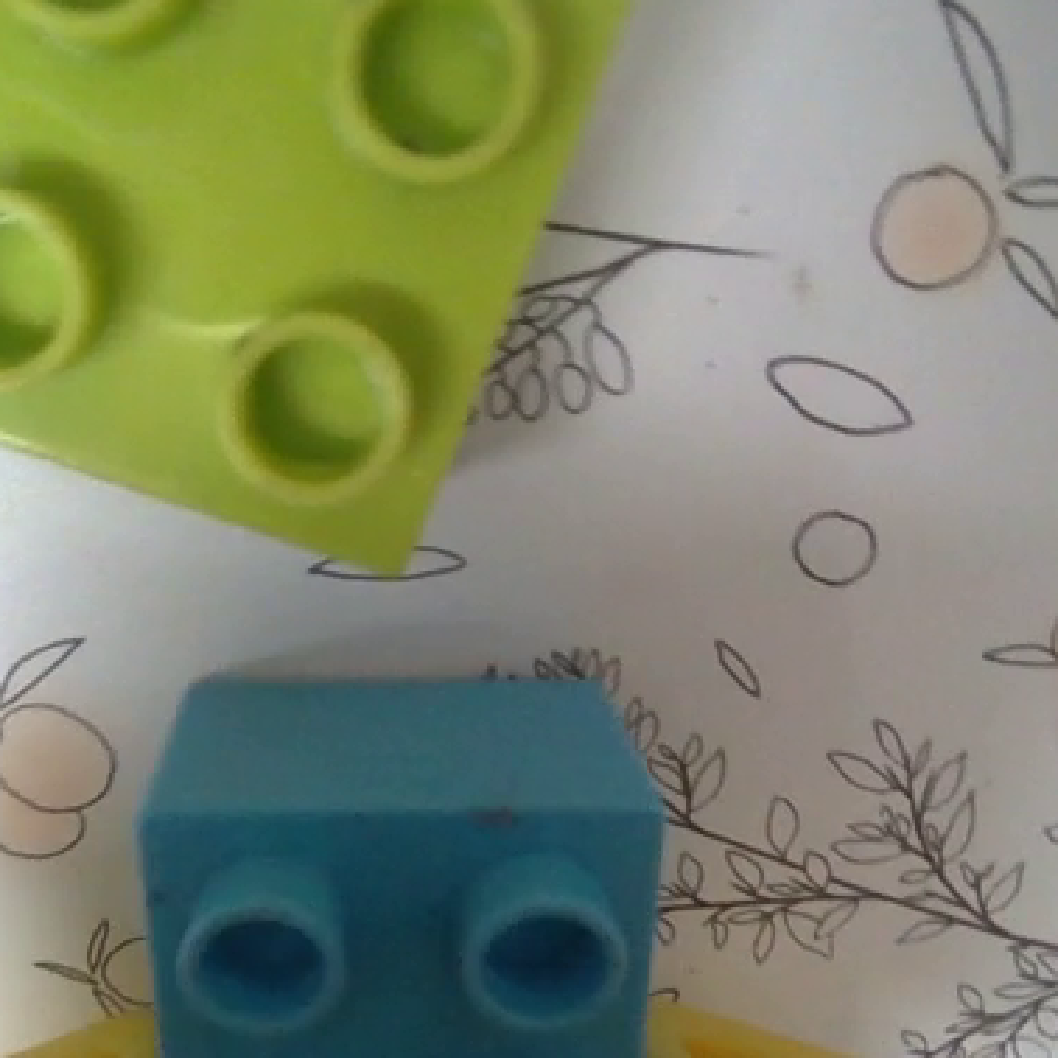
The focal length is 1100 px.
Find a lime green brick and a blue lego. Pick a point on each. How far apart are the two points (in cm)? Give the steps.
Lime green brick: pixel (174, 230), depth ≈ 5.3 cm
Blue lego: pixel (398, 877), depth ≈ 6.5 cm
Difference in the image plane ≈ 3.6 cm
Depth difference = 6.5 - 5.3 = 1.2 cm
Straight-line distance = sqrt(difference in the image plane^2 + depth difference^2) = sqrt(3.6^2 + 1.2^2) = 3.8 cm
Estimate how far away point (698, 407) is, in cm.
7.7
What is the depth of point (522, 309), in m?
0.07
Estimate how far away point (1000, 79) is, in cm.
7.0
